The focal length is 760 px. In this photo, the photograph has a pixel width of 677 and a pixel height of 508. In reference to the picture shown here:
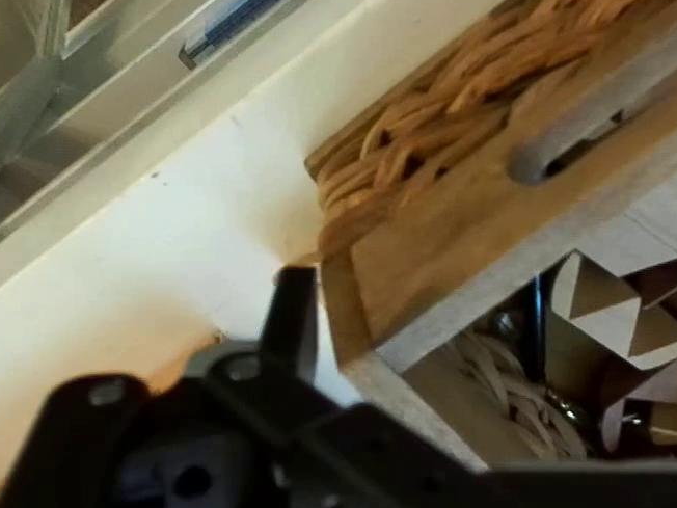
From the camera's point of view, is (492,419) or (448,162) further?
(492,419)

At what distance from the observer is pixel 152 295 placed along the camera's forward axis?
29.3 centimetres

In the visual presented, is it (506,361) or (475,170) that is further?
(506,361)

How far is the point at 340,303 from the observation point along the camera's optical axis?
7.66 inches

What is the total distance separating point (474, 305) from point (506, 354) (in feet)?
0.414

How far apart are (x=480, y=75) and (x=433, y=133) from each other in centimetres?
2.5

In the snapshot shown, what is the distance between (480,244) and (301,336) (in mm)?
58

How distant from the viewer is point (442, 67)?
25.2 centimetres

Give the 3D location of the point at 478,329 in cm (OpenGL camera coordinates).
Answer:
(5.2, -2.8, -28.2)

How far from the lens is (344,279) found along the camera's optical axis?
0.201 metres

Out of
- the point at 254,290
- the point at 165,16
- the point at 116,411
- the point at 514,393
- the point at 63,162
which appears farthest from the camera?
the point at 165,16

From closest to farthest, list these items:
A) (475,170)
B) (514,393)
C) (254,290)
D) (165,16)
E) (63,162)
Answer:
1. (475,170)
2. (514,393)
3. (254,290)
4. (63,162)
5. (165,16)

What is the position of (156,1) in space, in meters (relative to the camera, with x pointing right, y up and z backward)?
(-0.269, 0.374, -1.123)

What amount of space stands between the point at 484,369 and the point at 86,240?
147mm

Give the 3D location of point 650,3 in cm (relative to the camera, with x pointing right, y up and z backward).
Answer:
(8.2, 6.6, -19.3)

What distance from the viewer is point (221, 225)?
28.2 centimetres

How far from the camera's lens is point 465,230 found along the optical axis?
0.588 feet

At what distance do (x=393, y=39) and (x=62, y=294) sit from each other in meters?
0.152

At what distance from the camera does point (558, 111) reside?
0.184 m

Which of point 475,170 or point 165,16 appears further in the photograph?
point 165,16

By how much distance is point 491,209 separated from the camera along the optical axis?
0.178 meters

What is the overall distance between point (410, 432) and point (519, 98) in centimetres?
13.4

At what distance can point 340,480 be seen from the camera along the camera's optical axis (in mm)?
88
